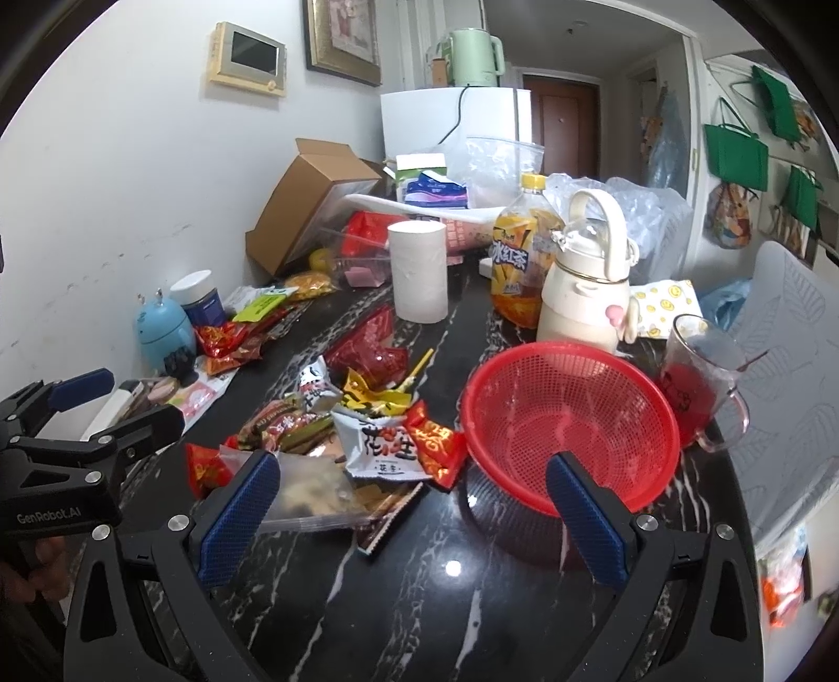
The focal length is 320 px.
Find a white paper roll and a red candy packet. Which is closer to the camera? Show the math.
White paper roll: at (418, 242), depth ≈ 37.6 cm
Red candy packet: at (441, 446), depth ≈ 25.3 cm
Comparison: 25.3 < 37.6
Closer to the camera: red candy packet
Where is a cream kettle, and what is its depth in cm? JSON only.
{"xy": [590, 306], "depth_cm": 26.8}
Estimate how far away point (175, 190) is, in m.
0.371
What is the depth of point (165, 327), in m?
0.342
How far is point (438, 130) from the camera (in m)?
0.866
